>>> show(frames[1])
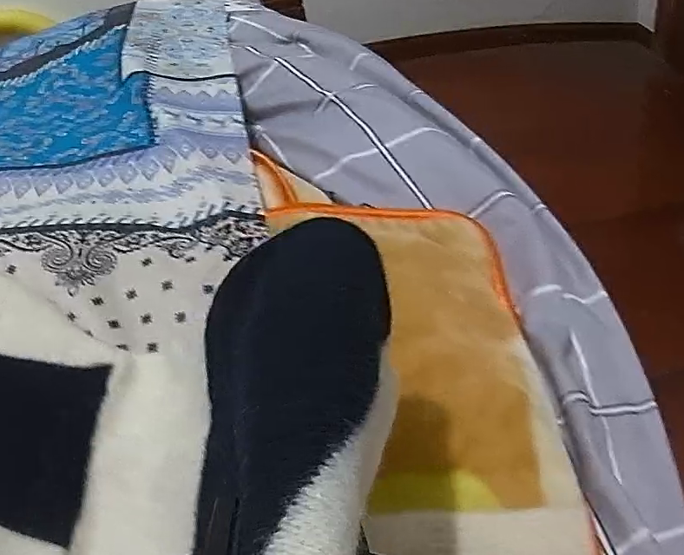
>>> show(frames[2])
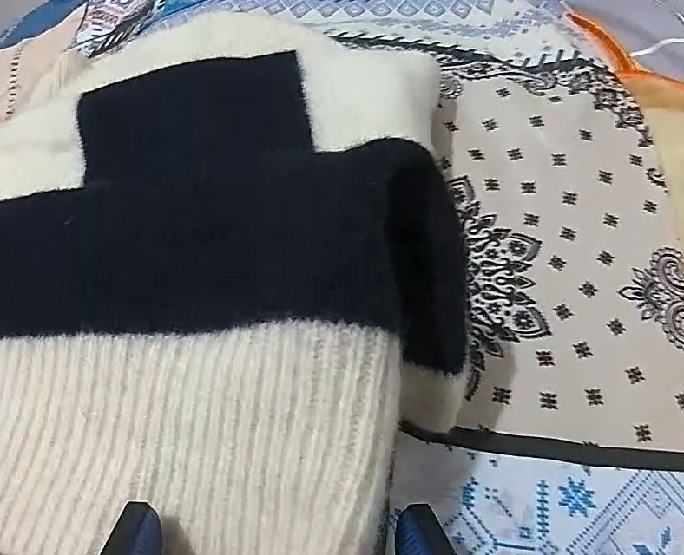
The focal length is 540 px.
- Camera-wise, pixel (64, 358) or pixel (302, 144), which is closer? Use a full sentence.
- In the depth comparison of pixel (64, 358) and pixel (302, 144), the closer one is pixel (64, 358).
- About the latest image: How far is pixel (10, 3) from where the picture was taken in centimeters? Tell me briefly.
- Measured from the camera, pixel (10, 3) is 125.0 cm away.
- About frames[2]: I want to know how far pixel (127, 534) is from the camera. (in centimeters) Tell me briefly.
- The distance between the lens and pixel (127, 534) is 9.0 cm.
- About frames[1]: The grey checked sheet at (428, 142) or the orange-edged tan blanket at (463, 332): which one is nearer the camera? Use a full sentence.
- Between the grey checked sheet at (428, 142) and the orange-edged tan blanket at (463, 332), the one more in the foreground is the orange-edged tan blanket.
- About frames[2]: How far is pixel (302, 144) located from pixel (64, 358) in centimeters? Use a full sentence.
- In the real scene, pixel (302, 144) and pixel (64, 358) are separated by 11.0 cm, point to point.
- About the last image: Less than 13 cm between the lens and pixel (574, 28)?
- no
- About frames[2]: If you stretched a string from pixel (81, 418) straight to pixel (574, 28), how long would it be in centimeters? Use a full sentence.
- The actual distance between pixel (81, 418) and pixel (574, 28) is close to 34.7 cm.
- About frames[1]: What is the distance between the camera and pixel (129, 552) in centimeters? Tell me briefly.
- The distance between the lens and pixel (129, 552) is 18.0 cm.
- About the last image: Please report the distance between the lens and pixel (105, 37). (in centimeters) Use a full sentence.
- Relative to the camera, pixel (105, 37) sits at a depth of 52.6 cm.
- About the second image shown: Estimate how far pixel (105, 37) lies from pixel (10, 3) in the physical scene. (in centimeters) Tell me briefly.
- Straight-line distance, pixel (10, 3) to pixel (105, 37): 117.1 cm.
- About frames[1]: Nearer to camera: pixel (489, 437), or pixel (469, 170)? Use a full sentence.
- Of pixel (489, 437) and pixel (469, 170), the camera is closer to pixel (489, 437).
